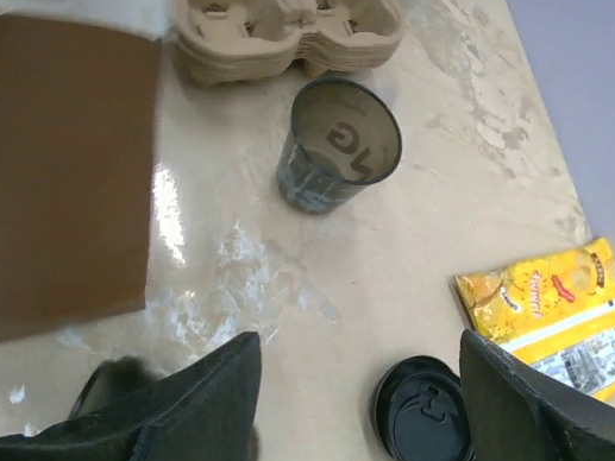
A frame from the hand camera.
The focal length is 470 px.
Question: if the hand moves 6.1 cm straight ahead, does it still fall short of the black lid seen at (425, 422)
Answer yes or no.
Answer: Yes.

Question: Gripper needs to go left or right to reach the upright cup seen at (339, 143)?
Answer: Left.

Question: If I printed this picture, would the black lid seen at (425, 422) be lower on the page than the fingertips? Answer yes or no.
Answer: Yes.

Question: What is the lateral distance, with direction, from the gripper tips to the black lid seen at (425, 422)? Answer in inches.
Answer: Right by 2.0 in.

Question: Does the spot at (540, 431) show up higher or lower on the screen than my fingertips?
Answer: Lower.

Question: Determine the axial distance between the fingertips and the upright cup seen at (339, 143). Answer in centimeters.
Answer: 27.8 cm.

